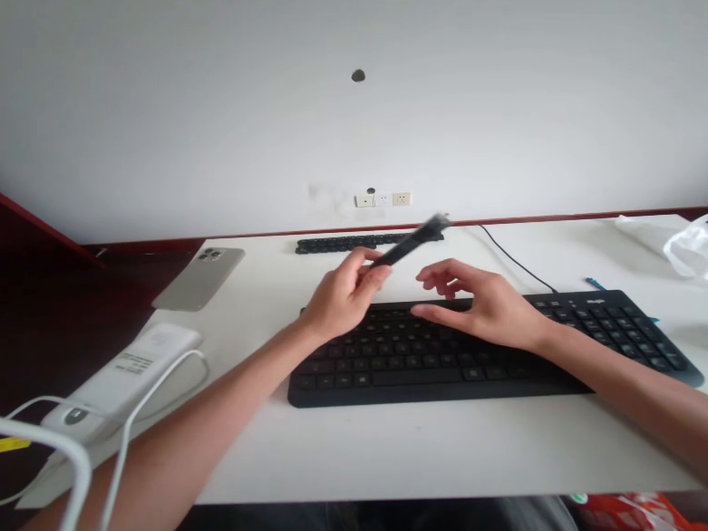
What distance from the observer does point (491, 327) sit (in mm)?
262

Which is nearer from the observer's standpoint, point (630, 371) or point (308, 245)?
point (630, 371)

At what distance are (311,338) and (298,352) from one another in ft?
0.070

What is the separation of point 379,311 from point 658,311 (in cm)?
35.2

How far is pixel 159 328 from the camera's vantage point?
14.80 inches

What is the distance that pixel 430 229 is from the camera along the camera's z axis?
10.17 inches

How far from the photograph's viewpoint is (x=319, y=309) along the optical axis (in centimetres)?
29.4

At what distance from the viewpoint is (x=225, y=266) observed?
0.493 m

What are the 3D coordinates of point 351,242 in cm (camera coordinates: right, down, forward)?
(-0.4, -5.4, 50.5)

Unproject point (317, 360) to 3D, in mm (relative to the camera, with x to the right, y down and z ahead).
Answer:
(-40, 140, 326)

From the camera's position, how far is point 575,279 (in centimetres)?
39.2

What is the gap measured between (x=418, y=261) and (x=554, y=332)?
222 millimetres

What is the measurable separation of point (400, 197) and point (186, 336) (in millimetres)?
1180

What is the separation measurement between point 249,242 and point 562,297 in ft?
1.693

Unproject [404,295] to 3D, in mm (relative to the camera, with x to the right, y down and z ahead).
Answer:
(65, 50, 354)

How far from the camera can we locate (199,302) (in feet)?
1.438

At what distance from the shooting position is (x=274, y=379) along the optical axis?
0.944 ft

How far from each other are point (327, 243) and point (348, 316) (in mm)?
248

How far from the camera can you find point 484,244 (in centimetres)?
46.7
